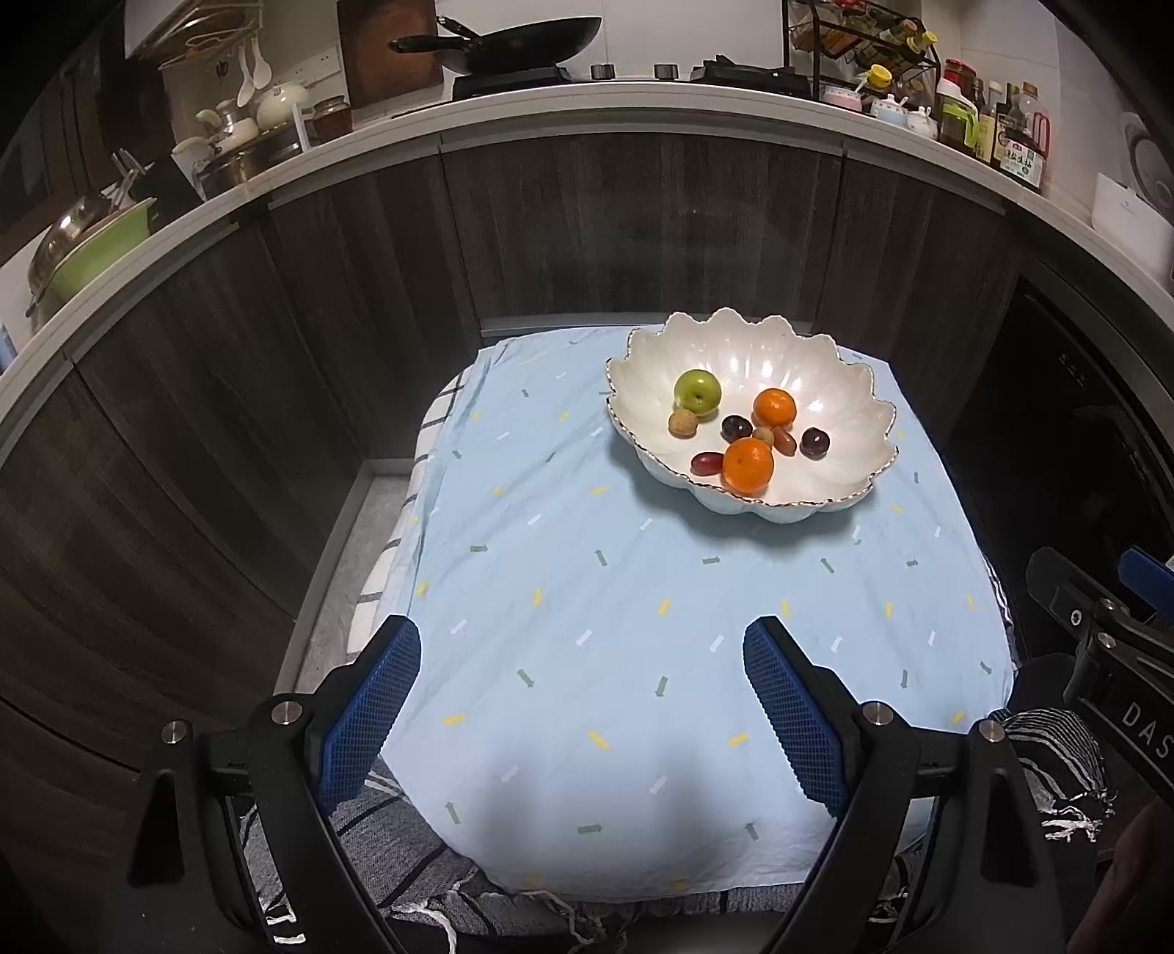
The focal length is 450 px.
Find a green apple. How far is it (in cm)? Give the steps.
Location: (698, 392)
Opposite edges: (676, 380), (719, 402)
Span in pixels = √((719 - 676)² + (402 - 380)²) = 48 px
True span ≈ 4.7 cm
Depth = focal length × true span / span in pixels = 450 × 4.7 / 48 = 44.1 cm
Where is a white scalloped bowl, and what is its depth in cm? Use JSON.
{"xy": [752, 356], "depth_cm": 47.6}
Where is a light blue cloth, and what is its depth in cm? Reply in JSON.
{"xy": [580, 737], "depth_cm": 27.2}
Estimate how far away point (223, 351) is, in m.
0.537
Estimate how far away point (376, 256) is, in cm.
62.9
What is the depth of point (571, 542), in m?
0.374
